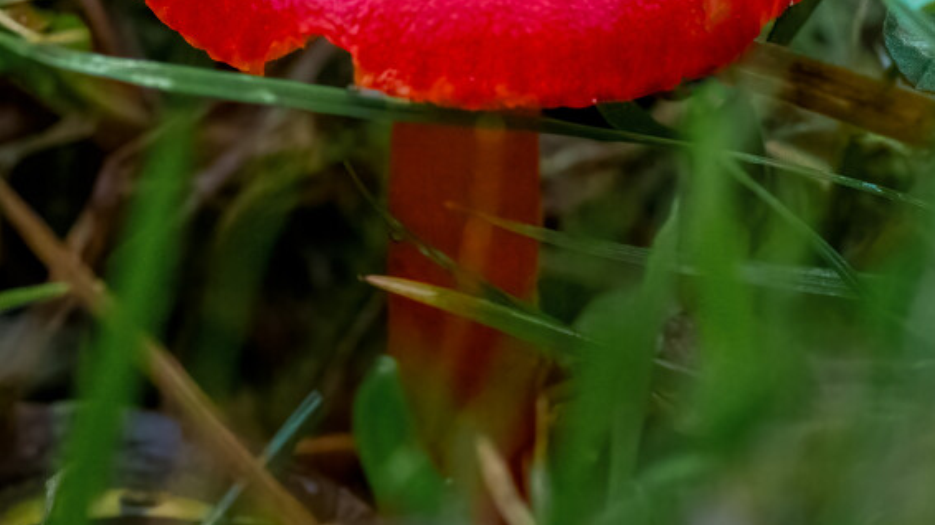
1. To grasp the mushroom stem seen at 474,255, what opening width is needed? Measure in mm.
Approximately 8 millimeters.
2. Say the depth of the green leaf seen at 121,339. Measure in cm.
Approximately 8.3 centimeters.
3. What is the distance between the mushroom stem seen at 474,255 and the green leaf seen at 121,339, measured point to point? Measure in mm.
Approximately 29 millimeters.
